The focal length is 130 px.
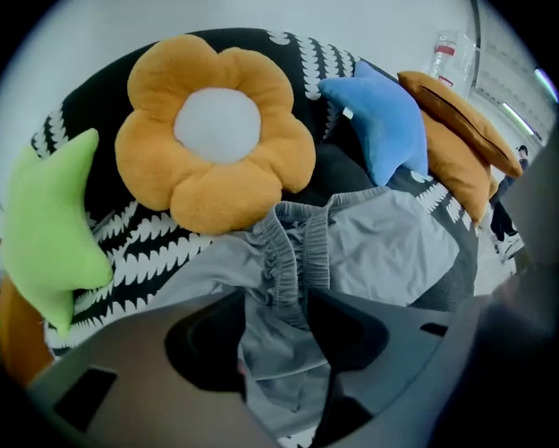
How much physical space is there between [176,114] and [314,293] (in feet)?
0.82

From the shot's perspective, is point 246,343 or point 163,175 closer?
point 246,343

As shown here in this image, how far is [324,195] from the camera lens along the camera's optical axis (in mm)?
230

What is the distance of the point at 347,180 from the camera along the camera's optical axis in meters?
0.25

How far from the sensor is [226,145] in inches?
6.28

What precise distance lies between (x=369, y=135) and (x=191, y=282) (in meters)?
0.39

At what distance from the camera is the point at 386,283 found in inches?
5.09

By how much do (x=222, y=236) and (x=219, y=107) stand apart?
0.572ft

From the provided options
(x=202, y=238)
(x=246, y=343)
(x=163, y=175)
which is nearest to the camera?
(x=246, y=343)

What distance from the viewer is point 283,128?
184 mm

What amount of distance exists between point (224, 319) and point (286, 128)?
0.24m

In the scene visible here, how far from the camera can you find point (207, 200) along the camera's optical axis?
144 mm

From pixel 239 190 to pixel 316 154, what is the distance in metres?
0.23

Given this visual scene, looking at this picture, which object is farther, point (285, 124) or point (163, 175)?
point (285, 124)

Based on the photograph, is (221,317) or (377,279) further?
(377,279)

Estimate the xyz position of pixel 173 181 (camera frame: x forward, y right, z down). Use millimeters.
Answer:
(133, -125, -50)

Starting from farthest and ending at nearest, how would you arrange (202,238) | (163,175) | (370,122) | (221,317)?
(370,122) > (202,238) > (163,175) > (221,317)

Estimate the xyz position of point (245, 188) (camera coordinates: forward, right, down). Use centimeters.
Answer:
(16.0, -4.2, -4.3)

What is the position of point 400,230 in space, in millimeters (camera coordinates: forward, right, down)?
(171, 189, 11)

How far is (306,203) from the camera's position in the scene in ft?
0.71

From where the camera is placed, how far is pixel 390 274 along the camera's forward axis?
0.14 meters

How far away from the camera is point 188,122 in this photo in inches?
5.18

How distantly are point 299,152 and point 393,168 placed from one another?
22.1 cm
